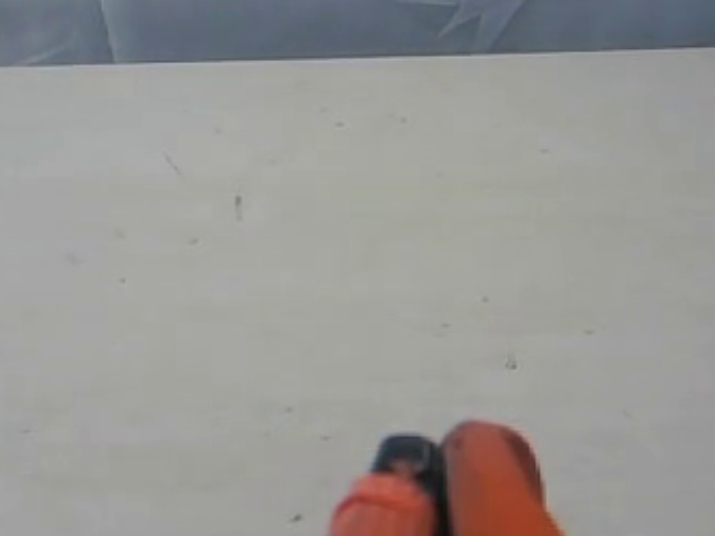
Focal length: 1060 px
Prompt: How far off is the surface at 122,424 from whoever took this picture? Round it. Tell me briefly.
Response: From the lens, the surface at 122,424 is about 0.40 m away.

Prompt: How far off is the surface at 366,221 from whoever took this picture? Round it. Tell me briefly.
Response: From the lens, the surface at 366,221 is about 0.51 m away.

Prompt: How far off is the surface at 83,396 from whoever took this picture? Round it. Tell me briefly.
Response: From the lens, the surface at 83,396 is about 0.41 m away.

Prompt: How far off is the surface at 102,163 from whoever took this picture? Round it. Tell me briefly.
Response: From the lens, the surface at 102,163 is about 0.57 m away.

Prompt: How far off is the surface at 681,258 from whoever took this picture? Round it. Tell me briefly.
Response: From the lens, the surface at 681,258 is about 0.47 m away.

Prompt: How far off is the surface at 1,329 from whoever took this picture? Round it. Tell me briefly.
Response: From the lens, the surface at 1,329 is about 0.45 m away.

